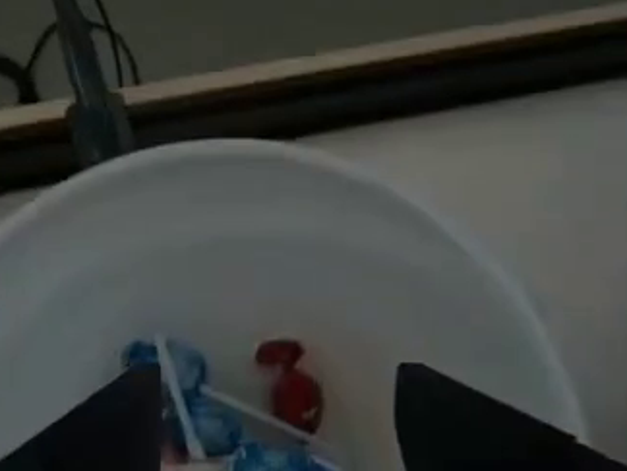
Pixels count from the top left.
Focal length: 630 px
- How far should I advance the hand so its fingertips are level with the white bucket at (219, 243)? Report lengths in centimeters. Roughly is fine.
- 8 cm.
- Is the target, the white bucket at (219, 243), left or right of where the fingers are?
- Hmm, left.
